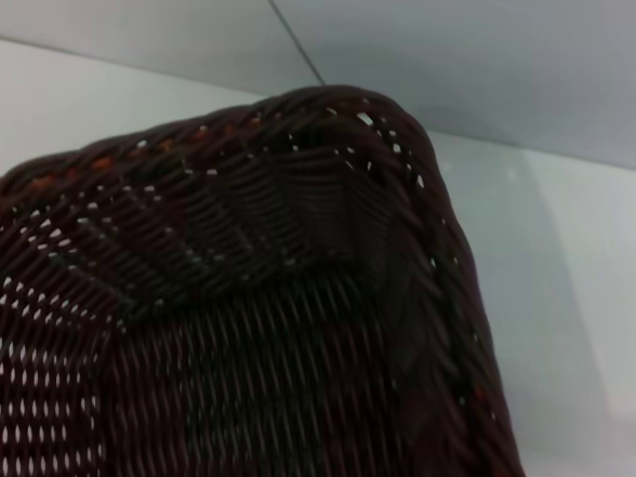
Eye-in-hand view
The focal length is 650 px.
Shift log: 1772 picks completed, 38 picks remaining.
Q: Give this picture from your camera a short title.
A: Dark Woven Basket on White
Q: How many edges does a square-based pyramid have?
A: Eight edges
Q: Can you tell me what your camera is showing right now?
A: A dark brown woven basket with a braided rim is seen from above on a white surface, with a pale wall behind it.
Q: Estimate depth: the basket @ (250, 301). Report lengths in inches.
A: 12.8 in
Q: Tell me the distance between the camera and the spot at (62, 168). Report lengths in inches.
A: 10.3 in
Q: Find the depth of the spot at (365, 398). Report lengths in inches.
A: 11.4 in
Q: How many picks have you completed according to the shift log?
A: 1772 picks
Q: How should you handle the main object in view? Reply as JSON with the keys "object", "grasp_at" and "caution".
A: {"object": "dark brown woven basket", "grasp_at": "the thick braided rim", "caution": "grip firmly but gently so the weave isn't crushed or snagged"}
